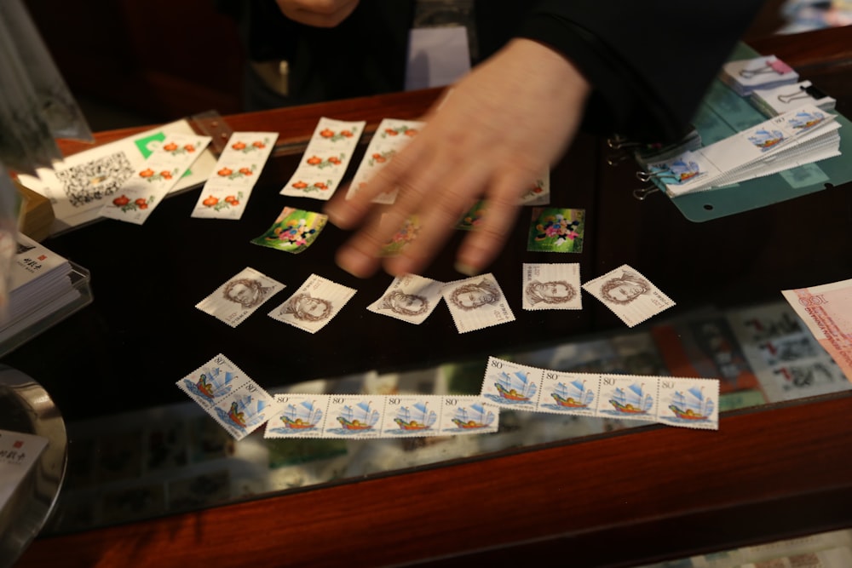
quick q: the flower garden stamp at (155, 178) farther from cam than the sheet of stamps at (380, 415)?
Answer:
Yes.
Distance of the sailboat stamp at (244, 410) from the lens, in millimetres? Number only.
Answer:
812
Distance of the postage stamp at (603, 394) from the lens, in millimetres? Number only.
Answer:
793
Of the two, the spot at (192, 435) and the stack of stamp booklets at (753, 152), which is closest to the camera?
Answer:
spot at (192, 435)
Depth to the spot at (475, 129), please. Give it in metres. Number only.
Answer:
0.796
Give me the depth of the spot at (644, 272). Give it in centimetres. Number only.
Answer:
87.3
